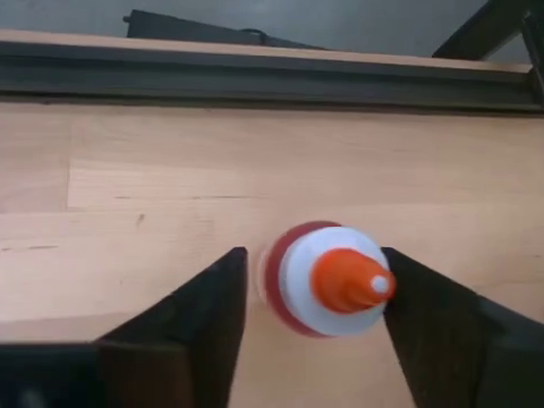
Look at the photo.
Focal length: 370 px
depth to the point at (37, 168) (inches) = 6.8
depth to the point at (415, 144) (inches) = 8.1
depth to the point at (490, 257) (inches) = 8.0
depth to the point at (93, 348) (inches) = 1.4
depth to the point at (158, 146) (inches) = 7.2
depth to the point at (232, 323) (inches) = 3.1
